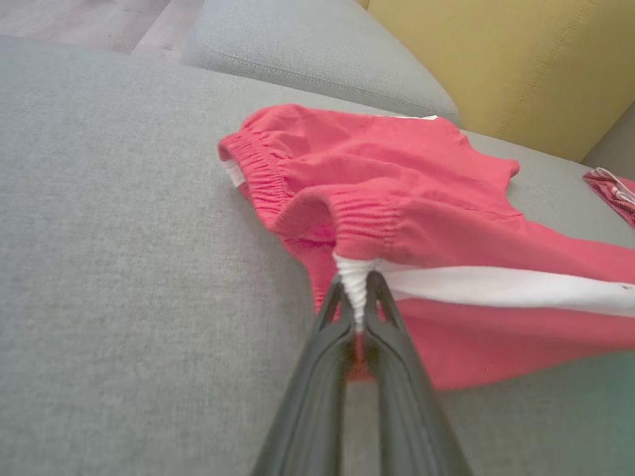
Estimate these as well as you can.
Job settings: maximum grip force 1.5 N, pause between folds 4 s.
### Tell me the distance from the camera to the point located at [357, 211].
10.4 cm

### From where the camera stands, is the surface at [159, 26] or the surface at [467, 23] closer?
The surface at [467, 23]

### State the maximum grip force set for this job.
The maximum grip force is set to 1.5 N.

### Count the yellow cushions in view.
Just one

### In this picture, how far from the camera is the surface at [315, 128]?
26.2 cm

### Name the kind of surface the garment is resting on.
It is resting on a grey fabric surface that looks like a sofa seat.

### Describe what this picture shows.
A gripper is holding part of a pinkish-red garment with a white stripe, which lies on grey upholstery near a yellow cushion.

